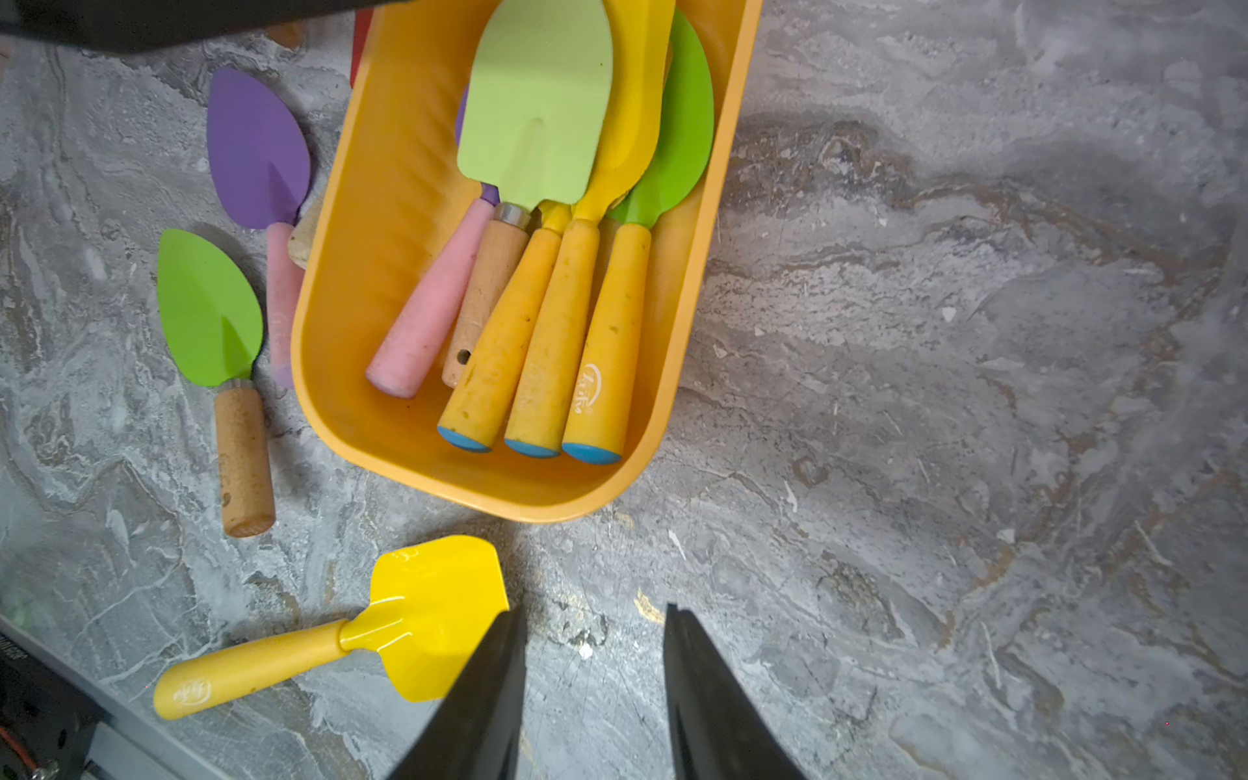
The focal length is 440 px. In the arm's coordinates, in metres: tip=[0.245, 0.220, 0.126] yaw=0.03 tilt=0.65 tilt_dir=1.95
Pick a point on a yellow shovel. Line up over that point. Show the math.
Yellow shovel: at (439, 597)
Where the gripper would land: (663, 535)
Gap right in the image ≈ -0.114 m
Gap up in the image ≈ -0.033 m
Image right, in the arm's axes = (cos(yaw), sin(yaw)) = (cos(0.03), sin(0.03)) = (1.000, 0.030)
Image up, in the arm's axes = (-sin(yaw), cos(yaw)) = (-0.030, 1.000)
Move = gap right × image right + gap up × image up = -0.114 × (1.000, 0.030) + (-0.033) × (-0.030, 1.000) = (-0.113, -0.036) m
Goal = tip + move = (0.245, 0.220) + (-0.113, -0.036) = (0.132, 0.184) m
Distance to move = √((-0.113)² + (-0.036)²) = 0.119 m
Lined up before the move (within 0.02 m)? 0.119 ≥ 0.02, so no
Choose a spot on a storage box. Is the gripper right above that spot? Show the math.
Storage box: at (400, 196)
Where the gripper would land: (663, 535)
Gap right in the image ≈ -0.121 m
Gap up in the image ≈ 0.152 m
Image right, in the arm's axes = (cos(yaw), sin(yaw)) = (cos(0.03), sin(0.03)) = (1.000, 0.030)
Image up, in the arm's axes = (-sin(yaw), cos(yaw)) = (-0.030, 1.000)
Move = gap right × image right + gap up × image up = -0.121 × (1.000, 0.030) + 0.152 × (-0.030, 1.000) = (-0.126, 0.148) m
Goal = tip + move = (0.245, 0.220) + (-0.126, 0.148) = (0.119, 0.368) m
Distance to move = √((-0.126)² + 0.148²) = 0.194 m
Lined up (within 0.02 m)? 0.194 ≥ 0.02, so no
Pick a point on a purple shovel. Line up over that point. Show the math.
Purple shovel: at (257, 147)
Where the gripper would land: (663, 535)
Gap right in the image ≈ -0.256 m
Gap up in the image ≈ 0.217 m
Image right, in the arm's axes = (cos(yaw), sin(yaw)) = (cos(0.03), sin(0.03)) = (1.000, 0.030)
Image up, in the arm's axes = (-sin(yaw), cos(yaw)) = (-0.030, 1.000)
Move = gap right × image right + gap up × image up = -0.256 × (1.000, 0.030) + 0.217 × (-0.030, 1.000) = (-0.263, 0.209) m
Goal = tip + move = (0.245, 0.220) + (-0.263, 0.209) = (-0.018, 0.429) m
Distance to move = √((-0.263)² + 0.209²) = 0.336 m
Lined up before the move (within 0.02 m)? 0.336 ≥ 0.02, so no
